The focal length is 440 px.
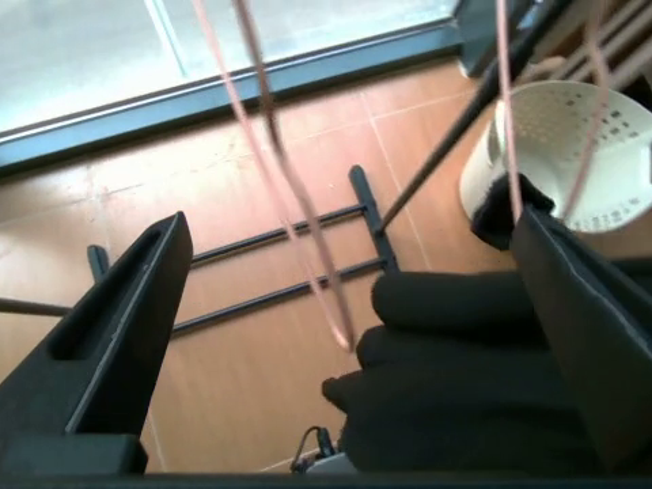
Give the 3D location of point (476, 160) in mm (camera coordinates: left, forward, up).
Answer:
(-394, 1165, 220)

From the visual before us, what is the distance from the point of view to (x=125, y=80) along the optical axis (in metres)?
1.19

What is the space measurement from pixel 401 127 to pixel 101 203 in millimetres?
917

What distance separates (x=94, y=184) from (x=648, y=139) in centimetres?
147.2

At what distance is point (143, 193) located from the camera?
1.26 meters

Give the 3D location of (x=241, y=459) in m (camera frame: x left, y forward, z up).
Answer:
(0.216, 1.120, -0.549)

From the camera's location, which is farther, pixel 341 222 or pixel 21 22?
pixel 341 222

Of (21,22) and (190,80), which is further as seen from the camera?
(190,80)

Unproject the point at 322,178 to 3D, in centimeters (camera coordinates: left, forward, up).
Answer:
(1.0, 130.8, 19.5)

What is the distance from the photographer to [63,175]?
125.6 cm

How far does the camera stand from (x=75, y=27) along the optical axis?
37.95 inches

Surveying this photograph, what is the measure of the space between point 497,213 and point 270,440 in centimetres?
79.5

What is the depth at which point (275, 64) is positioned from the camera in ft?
4.37

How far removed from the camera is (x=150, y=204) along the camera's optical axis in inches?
49.25

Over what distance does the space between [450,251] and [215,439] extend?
2.685 feet

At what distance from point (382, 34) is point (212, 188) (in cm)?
71.6

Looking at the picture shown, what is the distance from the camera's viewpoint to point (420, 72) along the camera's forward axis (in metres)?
1.44

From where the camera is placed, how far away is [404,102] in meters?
1.41

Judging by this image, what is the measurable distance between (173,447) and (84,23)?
3.354 feet

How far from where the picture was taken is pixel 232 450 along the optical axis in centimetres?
112.3
